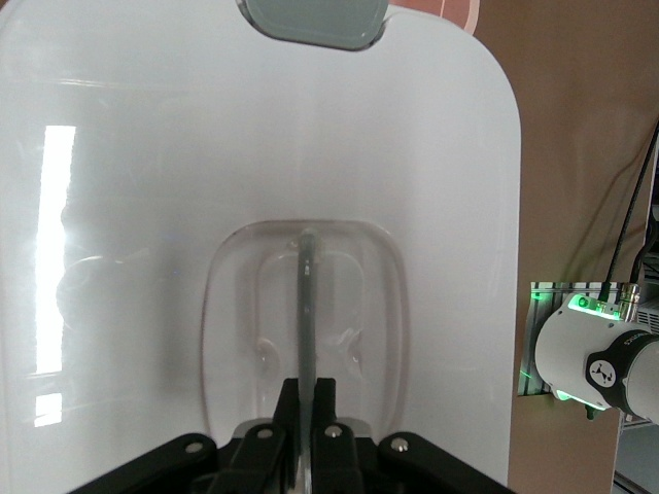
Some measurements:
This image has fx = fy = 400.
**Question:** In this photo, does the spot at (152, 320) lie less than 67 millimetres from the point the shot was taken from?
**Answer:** no

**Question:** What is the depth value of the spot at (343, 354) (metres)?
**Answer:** 0.189 metres

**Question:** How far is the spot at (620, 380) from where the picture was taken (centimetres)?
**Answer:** 53.6 centimetres

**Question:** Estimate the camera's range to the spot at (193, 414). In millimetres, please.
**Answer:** 173 millimetres

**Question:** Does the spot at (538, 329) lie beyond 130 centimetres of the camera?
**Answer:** no

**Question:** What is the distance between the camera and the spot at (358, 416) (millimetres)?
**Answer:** 192 millimetres

